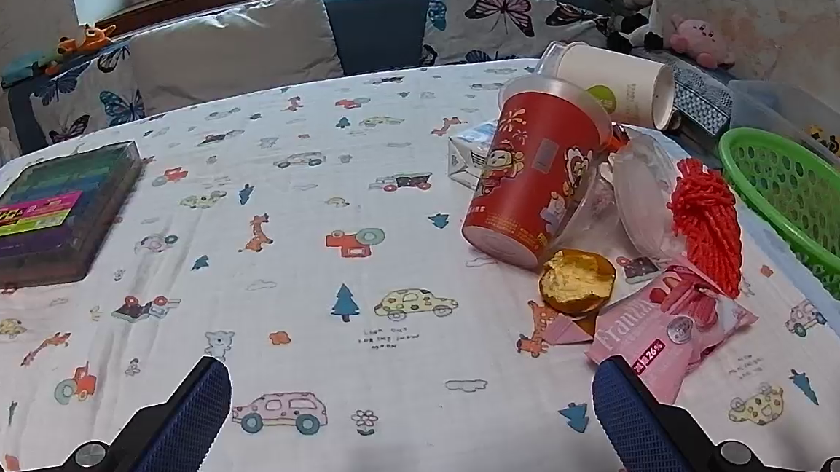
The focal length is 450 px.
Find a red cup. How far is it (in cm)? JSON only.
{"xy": [552, 128], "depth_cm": 27.9}
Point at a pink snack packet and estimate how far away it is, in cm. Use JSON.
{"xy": [661, 329], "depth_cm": 21.4}
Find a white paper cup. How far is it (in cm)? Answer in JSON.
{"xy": [637, 89], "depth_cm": 28.6}
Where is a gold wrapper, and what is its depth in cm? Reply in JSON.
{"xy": [576, 280], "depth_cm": 27.0}
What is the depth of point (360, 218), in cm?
36.7
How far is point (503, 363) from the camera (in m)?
0.249
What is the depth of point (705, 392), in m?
0.213
